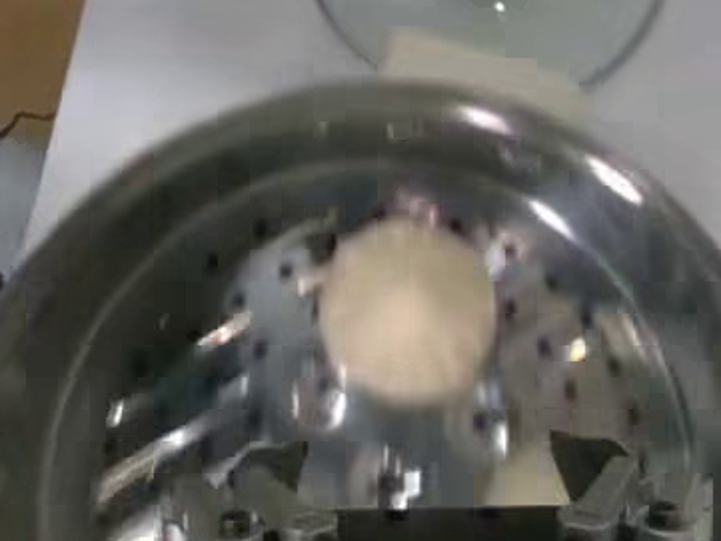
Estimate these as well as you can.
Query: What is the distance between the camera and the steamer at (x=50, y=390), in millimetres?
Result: ~265 millimetres
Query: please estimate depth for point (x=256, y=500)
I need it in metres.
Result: ~0.163 metres
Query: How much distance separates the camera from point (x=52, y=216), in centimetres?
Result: ~45.4 centimetres
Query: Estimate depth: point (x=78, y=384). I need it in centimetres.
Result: ~27.8 centimetres
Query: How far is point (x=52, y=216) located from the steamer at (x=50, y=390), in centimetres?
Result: ~22.2 centimetres
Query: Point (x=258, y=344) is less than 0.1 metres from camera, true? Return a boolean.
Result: false
